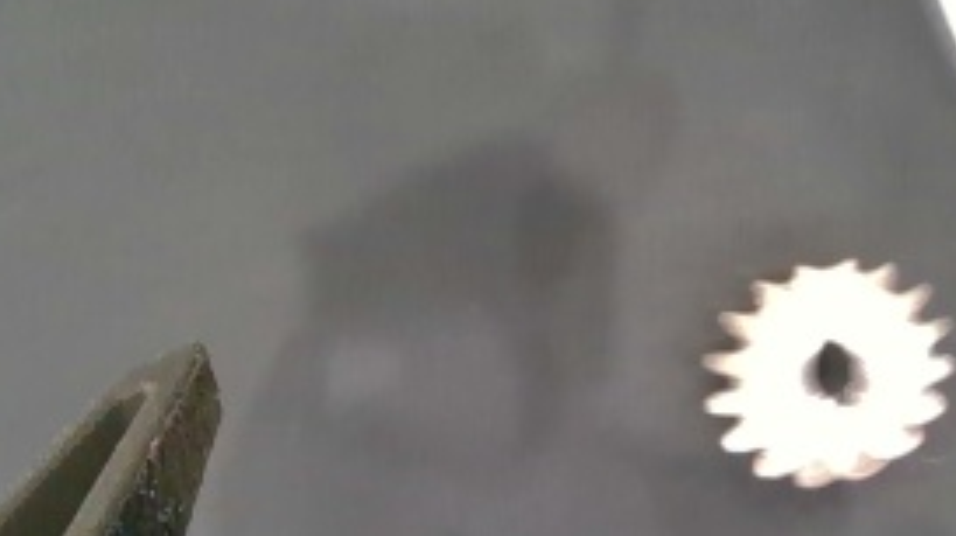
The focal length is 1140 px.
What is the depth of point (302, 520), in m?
0.236
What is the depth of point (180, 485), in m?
0.119
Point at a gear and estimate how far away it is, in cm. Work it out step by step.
Pixel: (838, 369)
Endpoints: (816, 268), (843, 477)
Apparent size = √((843 − 816)² + (477 − 268)²) = 211 px
Actual size ≈ 4.1 cm
Distance from the camera = focal length × actual size / apparent size = 1140 × 4.1 / 211 = 22.2 cm
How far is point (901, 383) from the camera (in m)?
0.219
